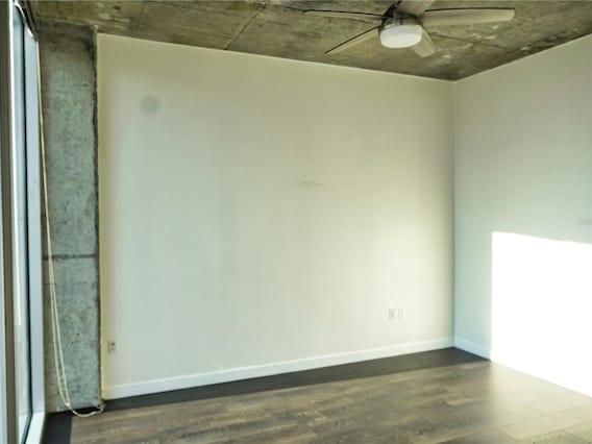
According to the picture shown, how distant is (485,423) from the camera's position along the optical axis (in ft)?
10.0

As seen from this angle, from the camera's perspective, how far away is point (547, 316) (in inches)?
150

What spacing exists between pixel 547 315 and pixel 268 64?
3099 mm

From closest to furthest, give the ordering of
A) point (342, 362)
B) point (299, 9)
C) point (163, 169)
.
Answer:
point (299, 9) → point (163, 169) → point (342, 362)

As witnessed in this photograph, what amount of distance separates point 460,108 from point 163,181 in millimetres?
2995

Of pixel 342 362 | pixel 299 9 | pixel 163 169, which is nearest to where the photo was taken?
pixel 299 9

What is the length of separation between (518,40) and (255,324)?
3041 mm

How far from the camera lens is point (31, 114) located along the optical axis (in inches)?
116

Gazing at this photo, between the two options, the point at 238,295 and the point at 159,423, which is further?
the point at 238,295

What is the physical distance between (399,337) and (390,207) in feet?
4.11

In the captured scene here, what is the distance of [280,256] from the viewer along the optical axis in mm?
3953

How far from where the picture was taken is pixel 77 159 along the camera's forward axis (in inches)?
124

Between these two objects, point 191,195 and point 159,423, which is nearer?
point 159,423

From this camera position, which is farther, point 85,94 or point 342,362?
point 342,362

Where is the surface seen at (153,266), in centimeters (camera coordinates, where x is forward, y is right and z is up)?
(350, -110, -34)

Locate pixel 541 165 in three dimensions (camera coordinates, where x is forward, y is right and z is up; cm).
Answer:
(385, 202, 47)

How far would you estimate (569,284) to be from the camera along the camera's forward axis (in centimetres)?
366

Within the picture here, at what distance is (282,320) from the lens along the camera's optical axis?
3.96m

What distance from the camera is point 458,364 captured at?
13.8 ft

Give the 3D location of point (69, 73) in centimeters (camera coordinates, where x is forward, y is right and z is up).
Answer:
(310, -156, 102)

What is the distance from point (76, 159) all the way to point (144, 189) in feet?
1.70

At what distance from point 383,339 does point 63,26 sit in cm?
369

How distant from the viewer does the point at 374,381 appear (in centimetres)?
377
